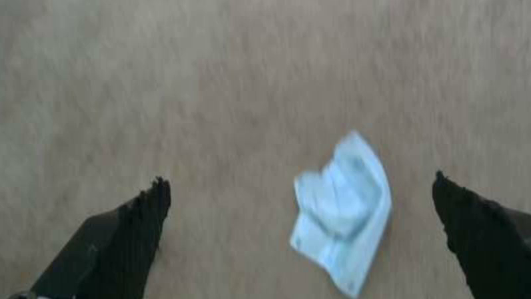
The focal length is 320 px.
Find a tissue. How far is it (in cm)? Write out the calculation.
Position in the image: (342, 208)
Endpoints: (294, 192), (385, 227)
Size in pixels = sqrt((385 - 294)^2 + (227 - 192)^2) = 97 px
Actual size ≈ 10.3 cm
Depth = focal length * actual size / size in pixels = 320 * 10.3 / 97 = 34.0 cm
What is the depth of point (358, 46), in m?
0.40
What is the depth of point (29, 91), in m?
0.50
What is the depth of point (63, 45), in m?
0.51
